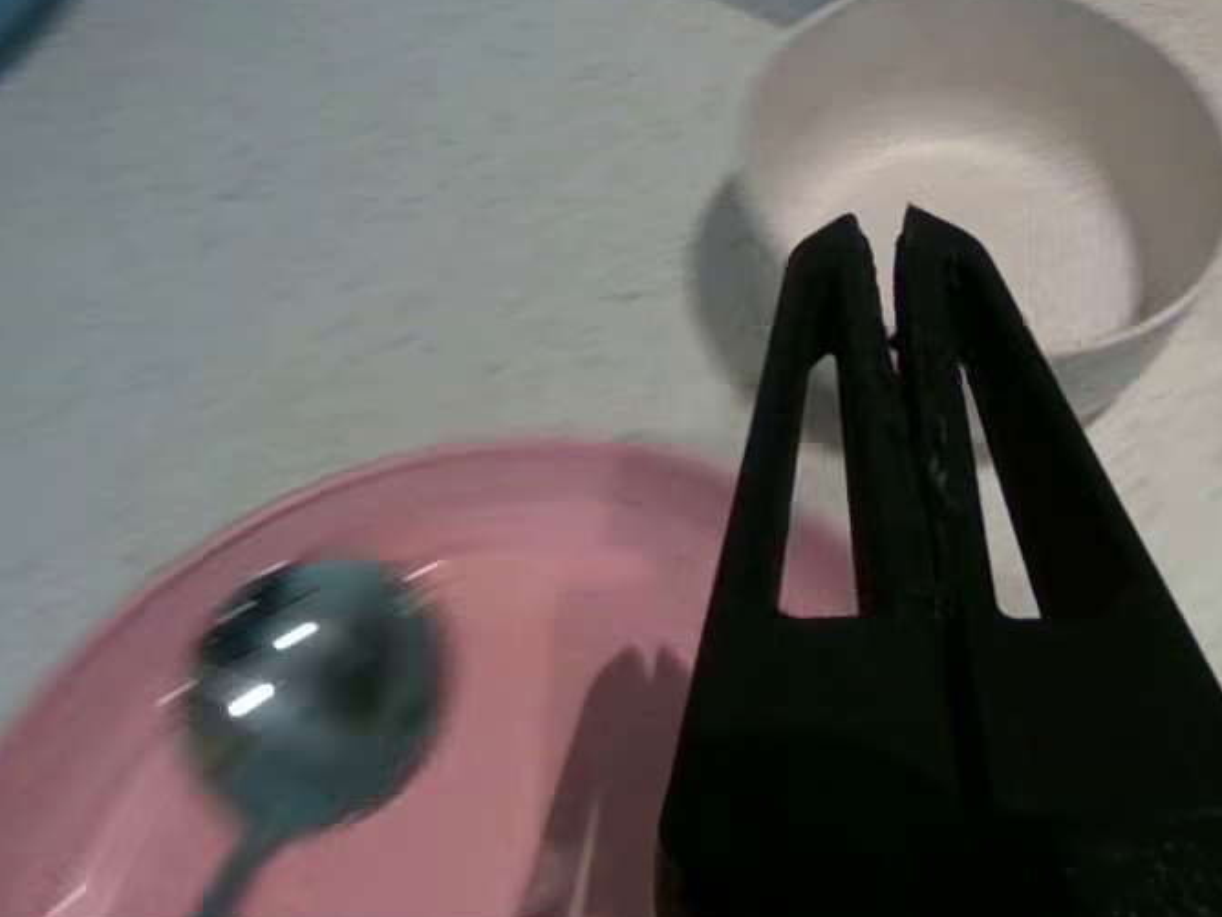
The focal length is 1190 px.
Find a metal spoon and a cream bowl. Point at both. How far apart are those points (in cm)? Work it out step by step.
Metal spoon: at (310, 683), depth ~ 22.4 cm
Cream bowl: at (992, 118), depth ~ 33.1 cm
Offset in the image plane ~ 19.2 cm
Depth offset = 33.1 - 22.4 = 10.7 cm
Distance = sqrt(offset in the image plane**2 + depth offset**2) = sqrt(19.2**2 + 10.7**2) = 22.0 cm
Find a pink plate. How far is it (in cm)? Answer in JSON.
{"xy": [496, 647], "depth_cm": 25.2}
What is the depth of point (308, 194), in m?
0.33
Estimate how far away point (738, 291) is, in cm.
31.1
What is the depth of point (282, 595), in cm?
23.4
